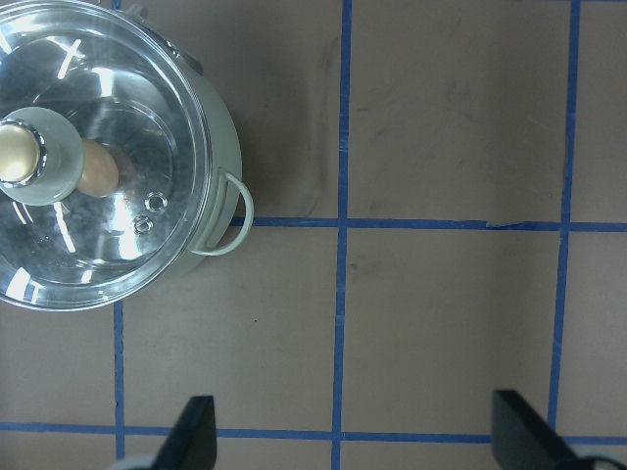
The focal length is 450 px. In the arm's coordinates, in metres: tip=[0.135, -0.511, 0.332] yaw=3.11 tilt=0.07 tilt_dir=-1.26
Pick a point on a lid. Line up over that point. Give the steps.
Lid: pixel (76, 61)
Where the gripper would land: (335, 280)
Gap right in the image ≈ -0.229 m
Gap up in the image ≈ 0.211 m
Image right, in the arm's axes = (cos(yaw), sin(yaw)) = (cos(3.11), sin(3.11)) = (-1.000, 0.032)
Image up, in the arm's axes = (-sin(yaw), cos(yaw)) = (-0.032, -1.000)
Move = gap right × image right + gap up × image up = -0.229 × (-1.000, 0.032) + 0.211 × (-0.032, -1.000) = (0.222, -0.218) m
Goal = tip + move = (0.135, -0.511) + (0.222, -0.218) = (0.357, -0.729) m
Length of the move = √(0.222² + (-0.218)²) = 0.311 m
Lined up to begin with (within 0.02 m)? 0.311 ≥ 0.02, so no
